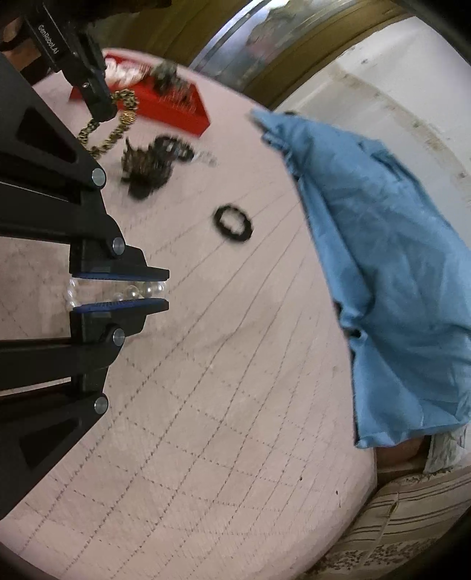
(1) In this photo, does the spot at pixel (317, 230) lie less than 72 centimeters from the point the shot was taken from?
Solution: Yes.
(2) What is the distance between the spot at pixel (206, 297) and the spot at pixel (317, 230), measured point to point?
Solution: Approx. 34.1 centimeters.
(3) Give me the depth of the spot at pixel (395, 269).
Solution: Approx. 32.4 centimeters.
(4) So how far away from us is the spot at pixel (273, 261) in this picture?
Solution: Approx. 28.8 centimeters.
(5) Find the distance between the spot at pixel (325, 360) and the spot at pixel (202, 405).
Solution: Approx. 20.1 centimeters.
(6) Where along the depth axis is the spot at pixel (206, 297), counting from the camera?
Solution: Approx. 20.1 centimeters.
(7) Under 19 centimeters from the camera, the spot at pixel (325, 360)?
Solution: No.
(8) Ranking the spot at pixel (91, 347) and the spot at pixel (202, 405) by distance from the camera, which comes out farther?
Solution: The spot at pixel (202, 405).
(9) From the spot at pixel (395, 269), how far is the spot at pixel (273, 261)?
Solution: Approx. 26.2 centimeters.
